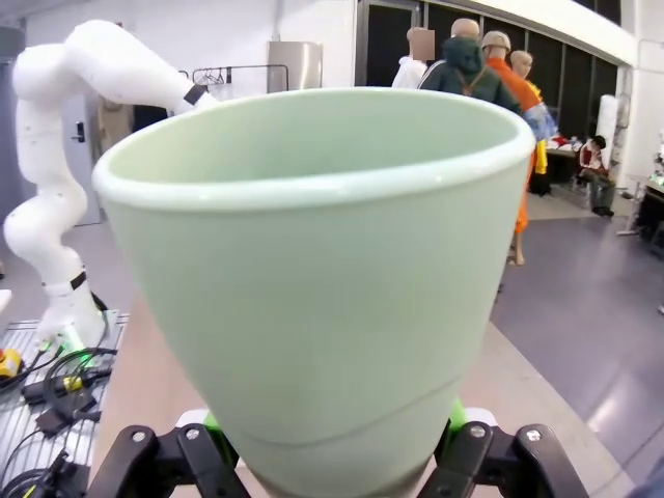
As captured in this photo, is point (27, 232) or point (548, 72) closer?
point (27, 232)

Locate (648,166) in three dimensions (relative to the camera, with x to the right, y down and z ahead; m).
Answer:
(5.206, -1.606, 4.518)

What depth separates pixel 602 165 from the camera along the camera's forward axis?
394.8 centimetres

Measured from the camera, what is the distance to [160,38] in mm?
2916

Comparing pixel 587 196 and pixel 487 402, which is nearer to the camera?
pixel 487 402

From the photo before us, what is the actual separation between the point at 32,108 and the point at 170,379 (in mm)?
553

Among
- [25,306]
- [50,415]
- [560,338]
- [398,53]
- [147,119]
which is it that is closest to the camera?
[50,415]

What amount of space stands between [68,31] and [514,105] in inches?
155.97

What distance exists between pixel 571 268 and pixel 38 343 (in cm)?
334.9

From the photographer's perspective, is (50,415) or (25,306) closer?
(50,415)

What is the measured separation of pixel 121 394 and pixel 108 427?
69 millimetres

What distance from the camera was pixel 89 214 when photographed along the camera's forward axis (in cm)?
319.9

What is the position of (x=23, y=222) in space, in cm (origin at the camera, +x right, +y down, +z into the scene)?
(-60.3, -8.0, 55.0)

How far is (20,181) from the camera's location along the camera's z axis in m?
2.981

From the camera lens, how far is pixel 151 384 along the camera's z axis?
530 mm

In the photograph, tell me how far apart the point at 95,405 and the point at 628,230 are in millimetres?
4963

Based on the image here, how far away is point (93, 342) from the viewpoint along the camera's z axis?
76.7 centimetres

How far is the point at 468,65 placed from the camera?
1.488 m

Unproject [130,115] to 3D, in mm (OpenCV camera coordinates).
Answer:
(-1987, -1439, 3101)

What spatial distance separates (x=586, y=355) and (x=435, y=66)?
175.8 cm

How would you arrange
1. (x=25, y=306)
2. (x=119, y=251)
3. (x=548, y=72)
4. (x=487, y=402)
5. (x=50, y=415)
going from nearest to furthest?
(x=487, y=402)
(x=50, y=415)
(x=25, y=306)
(x=119, y=251)
(x=548, y=72)

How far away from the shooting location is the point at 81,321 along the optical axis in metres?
0.736

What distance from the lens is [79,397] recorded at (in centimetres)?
62.1
